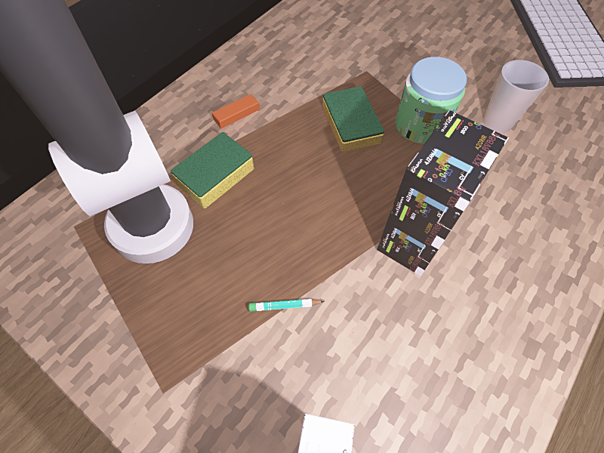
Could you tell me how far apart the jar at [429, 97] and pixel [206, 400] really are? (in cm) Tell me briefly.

Approximately 49.2 centimetres.

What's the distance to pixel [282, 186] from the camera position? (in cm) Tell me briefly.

62.1 centimetres or so.

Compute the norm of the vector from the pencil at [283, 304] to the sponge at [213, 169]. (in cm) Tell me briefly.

Roughly 22.1 centimetres.

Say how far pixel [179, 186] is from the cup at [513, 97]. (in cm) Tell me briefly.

Somewhere around 51.0 centimetres.

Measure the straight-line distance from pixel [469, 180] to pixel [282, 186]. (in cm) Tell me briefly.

They're about 29.2 centimetres apart.

